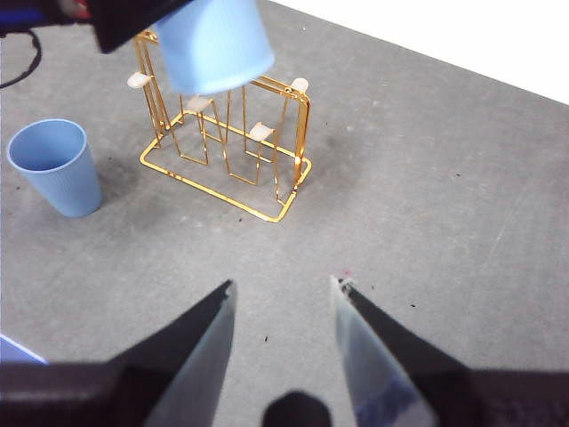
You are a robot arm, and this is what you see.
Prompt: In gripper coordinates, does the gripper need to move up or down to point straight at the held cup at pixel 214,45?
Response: up

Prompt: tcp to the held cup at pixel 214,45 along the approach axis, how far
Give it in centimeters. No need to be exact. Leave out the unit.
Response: 18

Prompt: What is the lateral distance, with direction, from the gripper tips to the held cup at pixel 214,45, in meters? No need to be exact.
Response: 0.05 to the left

